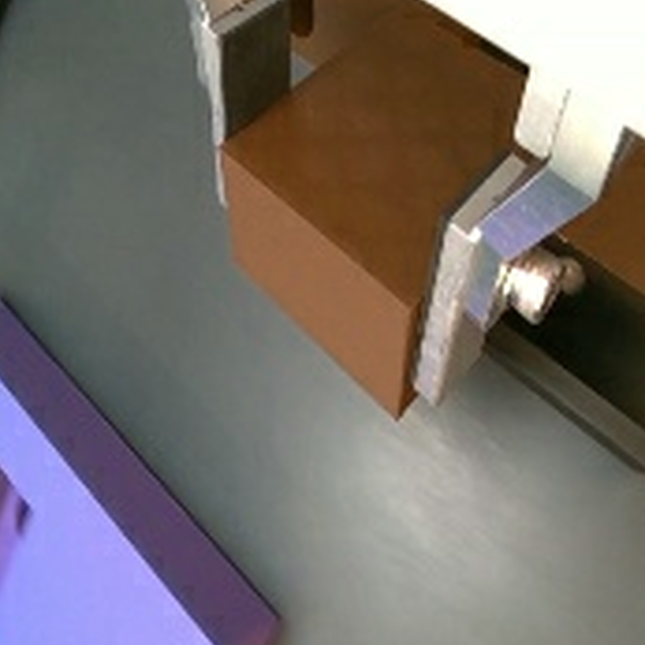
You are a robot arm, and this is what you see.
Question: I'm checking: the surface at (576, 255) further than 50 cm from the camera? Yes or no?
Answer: No

